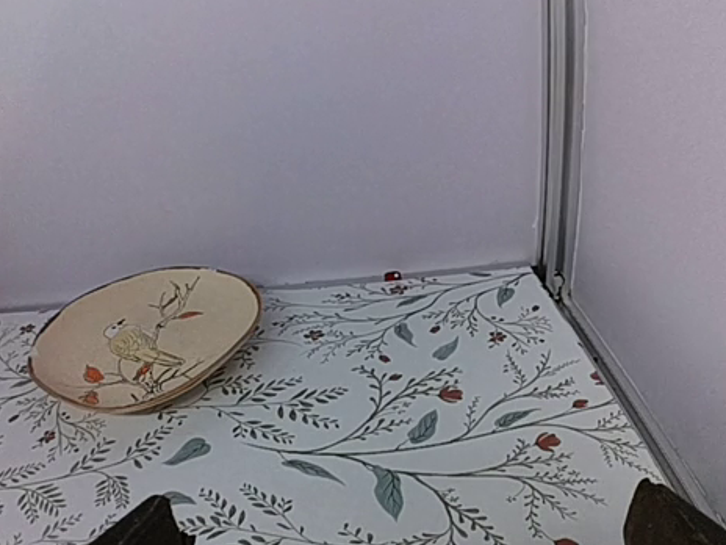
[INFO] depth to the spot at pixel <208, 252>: 19.9 inches.
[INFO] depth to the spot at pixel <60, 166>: 18.0 inches.
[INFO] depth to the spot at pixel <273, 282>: 20.5 inches.
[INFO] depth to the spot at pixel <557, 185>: 18.6 inches.
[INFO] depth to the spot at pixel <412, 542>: 9.6 inches.
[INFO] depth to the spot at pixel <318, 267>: 20.4 inches.
